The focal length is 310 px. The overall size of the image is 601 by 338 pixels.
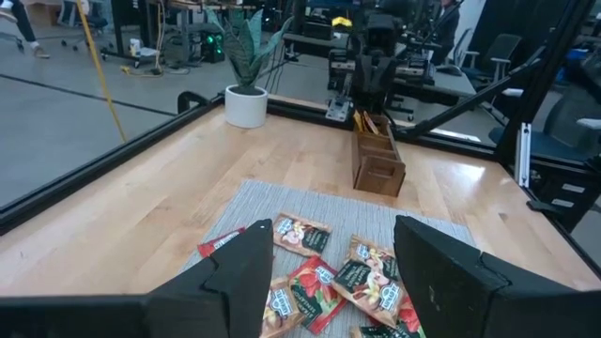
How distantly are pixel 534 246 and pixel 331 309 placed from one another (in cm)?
35.3

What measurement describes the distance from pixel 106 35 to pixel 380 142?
4.815 meters

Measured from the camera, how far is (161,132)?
57.3cm

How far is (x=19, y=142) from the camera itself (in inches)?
80.42

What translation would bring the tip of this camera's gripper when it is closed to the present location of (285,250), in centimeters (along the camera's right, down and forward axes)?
(-3.0, 7.3, 25.0)

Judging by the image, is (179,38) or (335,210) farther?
(179,38)

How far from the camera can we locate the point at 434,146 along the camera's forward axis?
74.0cm

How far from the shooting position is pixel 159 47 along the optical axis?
11.970 feet

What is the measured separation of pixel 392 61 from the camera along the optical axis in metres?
0.533

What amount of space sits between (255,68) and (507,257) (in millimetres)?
557

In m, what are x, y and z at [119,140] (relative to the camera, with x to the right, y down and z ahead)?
(-1.368, -0.238, 2.253)

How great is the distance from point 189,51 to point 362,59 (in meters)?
4.456

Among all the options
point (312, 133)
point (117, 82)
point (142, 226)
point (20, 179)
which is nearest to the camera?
point (142, 226)

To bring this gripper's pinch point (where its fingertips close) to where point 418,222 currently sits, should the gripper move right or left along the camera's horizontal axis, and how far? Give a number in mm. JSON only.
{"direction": "right", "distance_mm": 27}

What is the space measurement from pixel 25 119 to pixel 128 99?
83.8cm

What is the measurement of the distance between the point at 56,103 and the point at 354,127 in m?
3.070

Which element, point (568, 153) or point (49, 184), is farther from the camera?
point (568, 153)

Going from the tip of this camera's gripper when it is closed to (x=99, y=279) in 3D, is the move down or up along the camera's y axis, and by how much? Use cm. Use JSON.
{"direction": "down", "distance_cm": 8.7}

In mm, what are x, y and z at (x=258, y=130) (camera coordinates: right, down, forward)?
(-98, -91, 674)

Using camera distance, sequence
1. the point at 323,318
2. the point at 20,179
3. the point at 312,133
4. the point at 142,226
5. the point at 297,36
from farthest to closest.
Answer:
the point at 20,179 > the point at 297,36 > the point at 312,133 > the point at 142,226 > the point at 323,318

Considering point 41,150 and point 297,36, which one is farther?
point 41,150

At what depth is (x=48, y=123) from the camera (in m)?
2.341

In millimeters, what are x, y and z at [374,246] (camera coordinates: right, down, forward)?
(87, 91, 373)

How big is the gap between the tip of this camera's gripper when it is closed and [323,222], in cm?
32.0

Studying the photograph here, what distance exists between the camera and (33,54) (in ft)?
12.641

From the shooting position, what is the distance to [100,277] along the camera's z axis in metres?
0.299

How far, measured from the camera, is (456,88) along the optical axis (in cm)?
117.6
